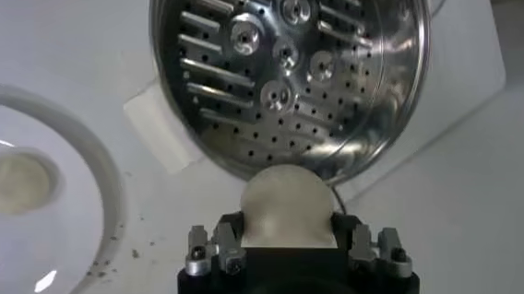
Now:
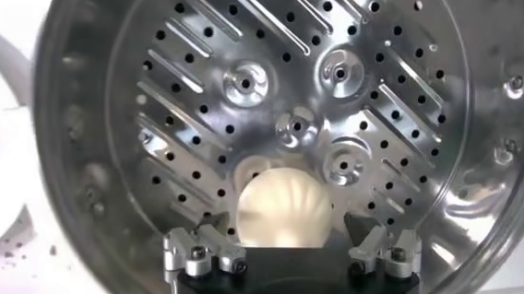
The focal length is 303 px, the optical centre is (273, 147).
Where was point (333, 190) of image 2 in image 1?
[323, 83]
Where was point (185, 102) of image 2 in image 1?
[214, 65]
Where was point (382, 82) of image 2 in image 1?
[321, 4]
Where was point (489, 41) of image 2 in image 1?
out of view
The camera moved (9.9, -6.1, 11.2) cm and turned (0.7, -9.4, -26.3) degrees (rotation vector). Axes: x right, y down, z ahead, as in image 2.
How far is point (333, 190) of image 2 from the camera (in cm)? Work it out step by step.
In image 1: (323, 83)
Lens distortion: small
With the camera's turn undone = (323, 83) rotated by (-0.7, 9.4, 26.3) degrees = (398, 125)
Shift in x = 398 - 333 = 65 px
Pixels from centre = 398 - 273 = 125 px
Depth = (focal length × move right - pixels from centre × move ahead) / shift = (303 × 9.9 - 125 × 11.2) / 65 = (2999.7 - 1400) / 65 = 1599.7 / 65 = 24.6 cm
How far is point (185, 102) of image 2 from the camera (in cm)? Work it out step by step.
In image 1: (214, 65)
Lens distortion: small
With the camera's turn undone = (214, 65) rotated by (-0.7, 9.4, 26.3) degrees = (304, 63)
Shift in x = 304 - 185 = 119 px
Pixels from centre = 304 - 273 = 31 px
Depth = (focal length × move right - pixels from centre × move ahead) / shift = (303 × 9.9 - 31 × 11.2) / 119 = (2999.7 - 347.2) / 119 = 2652.5 / 119 = 22.3 cm
